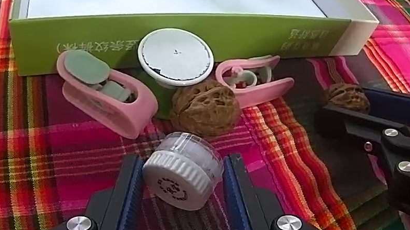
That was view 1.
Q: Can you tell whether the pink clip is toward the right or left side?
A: left
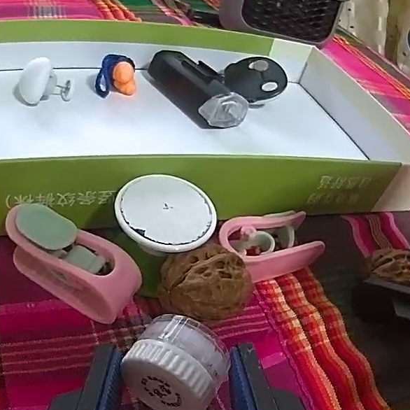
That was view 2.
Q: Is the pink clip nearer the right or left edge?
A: left
